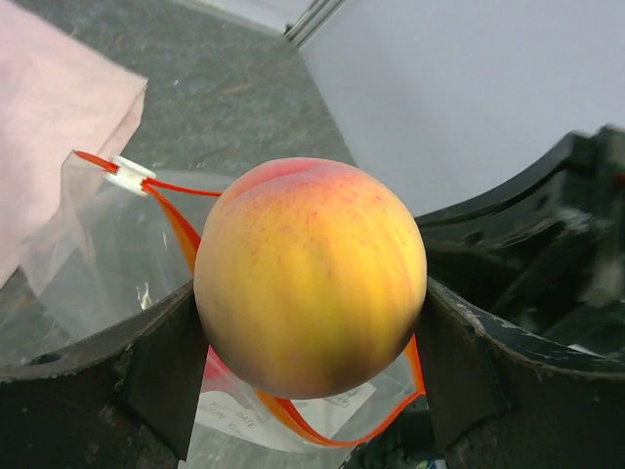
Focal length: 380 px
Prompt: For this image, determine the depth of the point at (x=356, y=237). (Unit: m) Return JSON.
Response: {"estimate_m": 0.099}

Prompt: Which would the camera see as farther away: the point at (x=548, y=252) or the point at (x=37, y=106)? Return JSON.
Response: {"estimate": "point at (x=37, y=106)"}

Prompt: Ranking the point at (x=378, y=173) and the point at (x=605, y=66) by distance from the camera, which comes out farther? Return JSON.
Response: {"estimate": "point at (x=378, y=173)"}

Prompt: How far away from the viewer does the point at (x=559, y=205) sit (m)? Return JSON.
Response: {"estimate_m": 0.123}

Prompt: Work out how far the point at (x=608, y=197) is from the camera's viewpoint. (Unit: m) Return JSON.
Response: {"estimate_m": 0.122}

